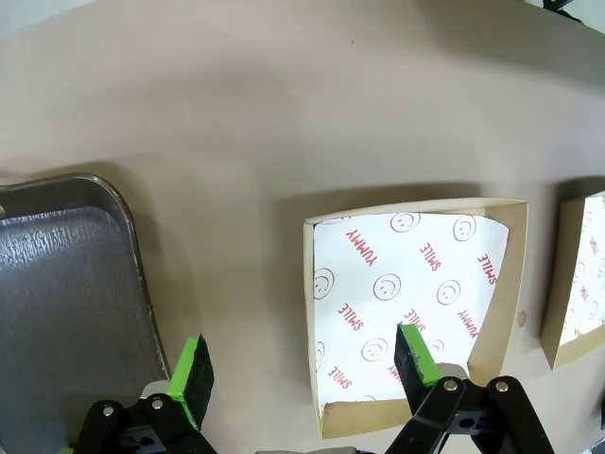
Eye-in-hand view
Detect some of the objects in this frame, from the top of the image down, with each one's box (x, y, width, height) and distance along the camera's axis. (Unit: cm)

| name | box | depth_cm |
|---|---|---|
| dark metal baking tray | [0, 174, 167, 280] | 18.1 |
| white printed paper liner | [560, 192, 45, 153] | 23.0 |
| brown cardboard box | [541, 193, 64, 177] | 23.0 |
| brown cardboard box | [303, 198, 224, 240] | 20.8 |
| white printed paper liner | [314, 213, 194, 199] | 20.3 |

